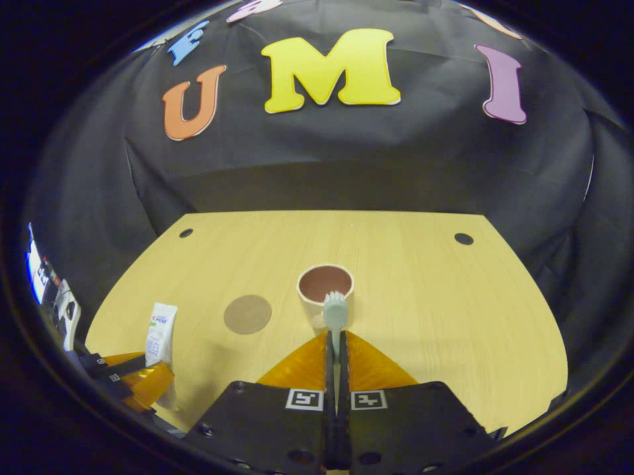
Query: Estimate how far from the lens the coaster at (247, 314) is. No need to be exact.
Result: 0.34 meters
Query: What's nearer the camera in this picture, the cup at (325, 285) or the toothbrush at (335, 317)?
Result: the toothbrush
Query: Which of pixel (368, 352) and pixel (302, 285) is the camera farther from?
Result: pixel (302, 285)
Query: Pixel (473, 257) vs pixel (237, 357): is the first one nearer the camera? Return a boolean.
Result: false
